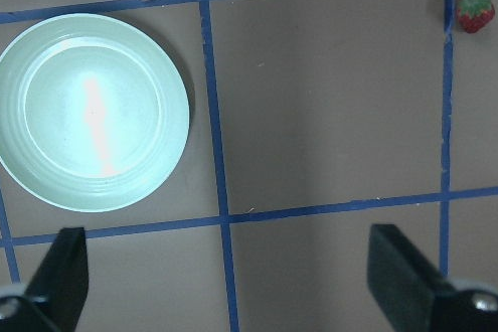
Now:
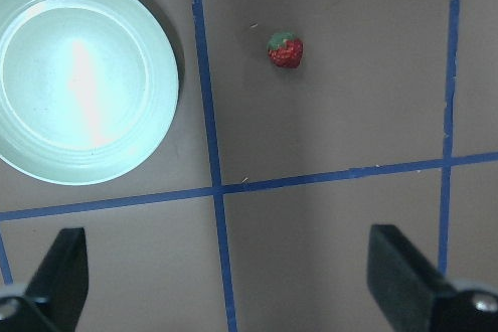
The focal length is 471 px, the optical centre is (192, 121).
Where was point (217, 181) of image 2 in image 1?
[224, 211]
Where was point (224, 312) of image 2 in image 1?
out of view
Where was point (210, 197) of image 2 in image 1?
[217, 226]
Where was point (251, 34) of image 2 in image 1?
[257, 72]
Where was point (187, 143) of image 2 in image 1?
[196, 174]
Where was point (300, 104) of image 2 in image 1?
[304, 138]
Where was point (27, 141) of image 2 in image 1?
[45, 169]
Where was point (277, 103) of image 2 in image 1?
[282, 137]
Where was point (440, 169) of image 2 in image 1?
[438, 203]
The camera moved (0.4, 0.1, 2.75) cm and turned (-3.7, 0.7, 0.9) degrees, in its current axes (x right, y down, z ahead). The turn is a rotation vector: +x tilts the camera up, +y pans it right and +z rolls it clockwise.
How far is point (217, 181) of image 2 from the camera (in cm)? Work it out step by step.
Match in image 1: (224, 211)
Lens distortion: small
With the camera's turn undone = (224, 211) rotated by (3.7, -0.7, -0.9) degrees = (219, 179)
Disparity in x = 219 − 217 = 2 px, too small to triangulate
Estimated depth ≈ 48.5 cm
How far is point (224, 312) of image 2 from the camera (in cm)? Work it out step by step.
Match in image 1: out of view, so can't triangulate
Estimated depth ≈ 53.5 cm
